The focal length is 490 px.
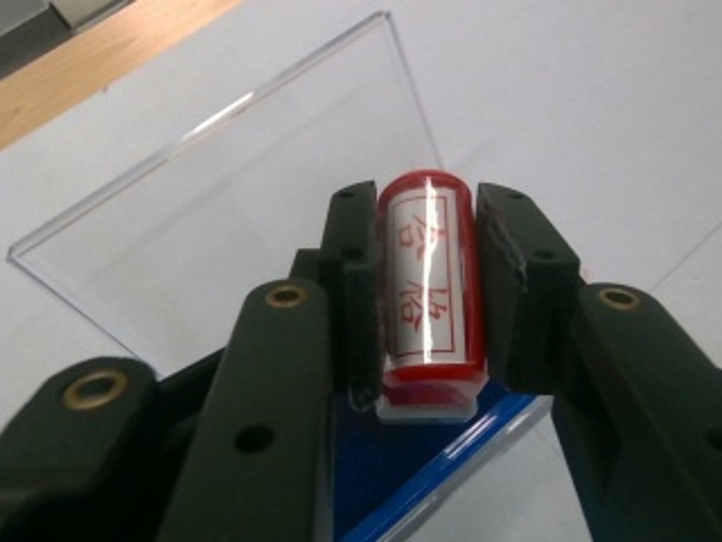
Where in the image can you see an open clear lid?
(219,213)

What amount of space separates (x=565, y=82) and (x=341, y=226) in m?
0.209

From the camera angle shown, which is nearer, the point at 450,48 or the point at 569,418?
the point at 569,418

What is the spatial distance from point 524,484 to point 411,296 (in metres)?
0.114

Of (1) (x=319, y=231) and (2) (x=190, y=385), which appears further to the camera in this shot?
(1) (x=319, y=231)

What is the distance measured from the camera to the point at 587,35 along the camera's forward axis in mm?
260

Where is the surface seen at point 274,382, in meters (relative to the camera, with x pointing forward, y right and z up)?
(0.063, -0.011, -0.014)

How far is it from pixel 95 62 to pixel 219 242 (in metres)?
0.210

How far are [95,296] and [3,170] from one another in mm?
115

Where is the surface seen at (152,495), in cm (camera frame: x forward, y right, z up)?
(6.4, -2.7, -2.9)

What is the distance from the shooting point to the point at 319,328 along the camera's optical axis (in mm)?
73

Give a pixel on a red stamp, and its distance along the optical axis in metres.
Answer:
(429, 281), 0.101 metres

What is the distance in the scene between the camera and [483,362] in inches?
3.90

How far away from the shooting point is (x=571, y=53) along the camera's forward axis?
257 mm

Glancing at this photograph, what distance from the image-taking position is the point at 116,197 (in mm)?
258

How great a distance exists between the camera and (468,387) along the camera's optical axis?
9.9 cm

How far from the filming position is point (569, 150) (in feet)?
0.758

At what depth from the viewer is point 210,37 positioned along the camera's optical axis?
313 millimetres

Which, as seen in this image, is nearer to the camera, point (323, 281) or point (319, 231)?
point (323, 281)
